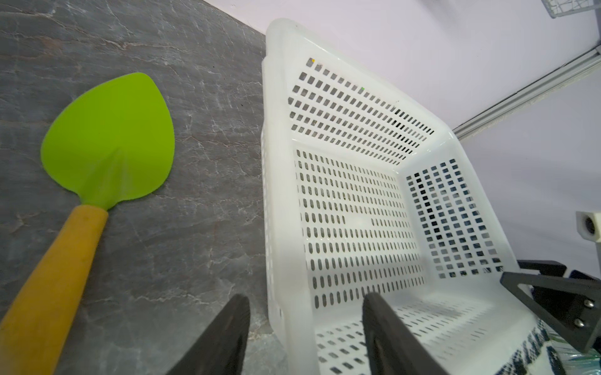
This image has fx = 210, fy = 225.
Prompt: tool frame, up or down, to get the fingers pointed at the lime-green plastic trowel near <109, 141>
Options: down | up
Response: up

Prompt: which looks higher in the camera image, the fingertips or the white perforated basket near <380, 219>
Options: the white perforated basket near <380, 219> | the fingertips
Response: the white perforated basket near <380, 219>

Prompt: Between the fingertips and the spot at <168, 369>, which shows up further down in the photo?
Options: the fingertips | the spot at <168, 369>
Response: the spot at <168, 369>

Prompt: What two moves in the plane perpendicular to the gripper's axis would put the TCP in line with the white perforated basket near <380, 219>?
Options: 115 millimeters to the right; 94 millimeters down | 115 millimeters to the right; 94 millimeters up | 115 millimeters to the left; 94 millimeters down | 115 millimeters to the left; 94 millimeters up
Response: 115 millimeters to the right; 94 millimeters down

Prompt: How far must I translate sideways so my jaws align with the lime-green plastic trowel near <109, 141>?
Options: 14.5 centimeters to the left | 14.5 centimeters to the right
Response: 14.5 centimeters to the left

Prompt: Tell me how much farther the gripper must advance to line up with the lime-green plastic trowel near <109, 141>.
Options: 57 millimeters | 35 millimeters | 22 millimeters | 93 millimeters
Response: 93 millimeters

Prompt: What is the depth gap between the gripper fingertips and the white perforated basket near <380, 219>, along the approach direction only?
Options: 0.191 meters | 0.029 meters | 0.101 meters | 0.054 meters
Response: 0.191 meters

